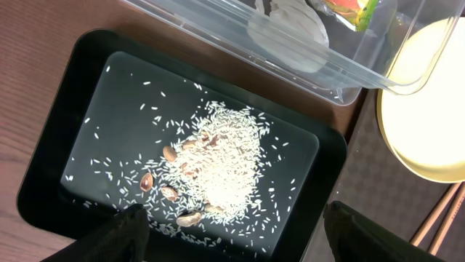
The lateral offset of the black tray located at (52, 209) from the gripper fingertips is eighteen centimetres left.
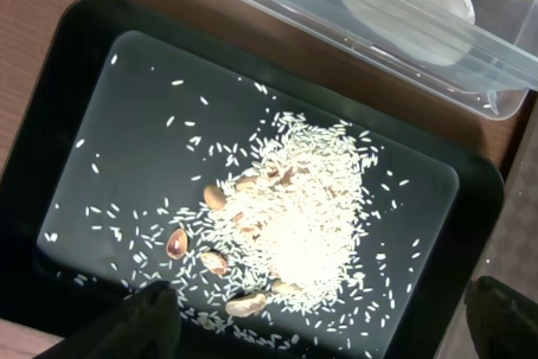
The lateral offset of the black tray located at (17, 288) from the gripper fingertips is eighteen centimetres left.
